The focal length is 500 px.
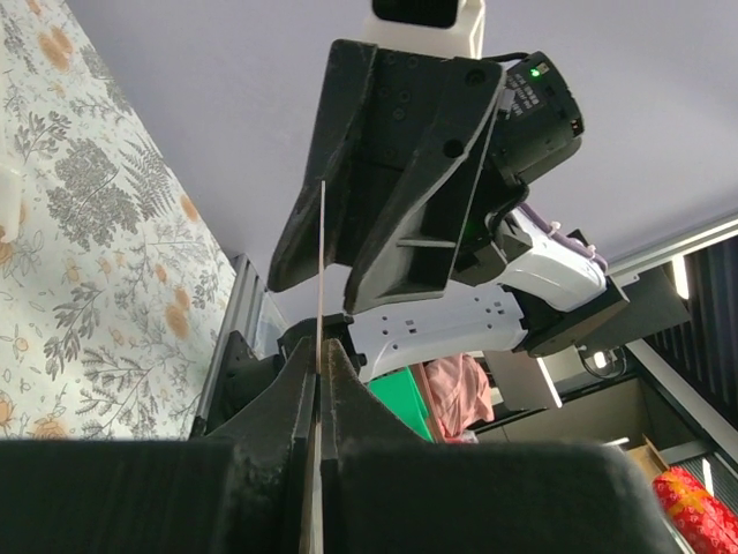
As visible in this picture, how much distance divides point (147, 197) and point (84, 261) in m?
0.18

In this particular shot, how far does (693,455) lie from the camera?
11.056ft

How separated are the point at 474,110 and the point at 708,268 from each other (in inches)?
141.16

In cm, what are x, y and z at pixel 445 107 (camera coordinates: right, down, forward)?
(3.1, -6.9, 20.5)

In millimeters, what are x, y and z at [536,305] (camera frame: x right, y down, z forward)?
(182, 31, 558)

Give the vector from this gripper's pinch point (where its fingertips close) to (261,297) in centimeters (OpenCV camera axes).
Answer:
(-16.2, 1.3, 65.0)

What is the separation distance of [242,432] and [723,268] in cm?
365.5

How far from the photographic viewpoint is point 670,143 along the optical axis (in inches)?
31.28

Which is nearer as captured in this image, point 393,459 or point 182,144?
point 393,459

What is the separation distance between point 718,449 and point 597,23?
3.42 metres

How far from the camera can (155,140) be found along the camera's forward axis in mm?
681

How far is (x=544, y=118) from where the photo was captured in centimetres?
28.2

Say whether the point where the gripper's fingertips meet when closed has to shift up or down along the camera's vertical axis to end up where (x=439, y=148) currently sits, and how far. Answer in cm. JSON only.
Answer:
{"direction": "up", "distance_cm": 7.1}

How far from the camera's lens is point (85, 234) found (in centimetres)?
41.1

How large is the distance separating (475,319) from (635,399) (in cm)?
389.7

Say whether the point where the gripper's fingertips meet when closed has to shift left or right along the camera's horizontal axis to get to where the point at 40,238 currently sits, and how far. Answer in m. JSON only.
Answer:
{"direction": "left", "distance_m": 0.234}

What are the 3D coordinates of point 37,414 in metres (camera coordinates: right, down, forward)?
(-0.205, 0.085, 0.287)

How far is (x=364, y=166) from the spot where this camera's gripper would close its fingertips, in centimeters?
10.4

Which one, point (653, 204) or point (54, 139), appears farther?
point (653, 204)

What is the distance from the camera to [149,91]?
65.0cm

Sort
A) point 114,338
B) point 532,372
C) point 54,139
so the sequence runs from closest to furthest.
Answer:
point 114,338 → point 54,139 → point 532,372

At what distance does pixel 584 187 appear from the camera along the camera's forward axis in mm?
817

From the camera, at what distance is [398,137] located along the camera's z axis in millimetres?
222

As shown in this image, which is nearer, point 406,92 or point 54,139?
point 406,92

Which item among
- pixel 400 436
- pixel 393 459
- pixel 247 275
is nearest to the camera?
pixel 393 459

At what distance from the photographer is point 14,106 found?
0.39 m

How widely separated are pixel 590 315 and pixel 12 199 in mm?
508
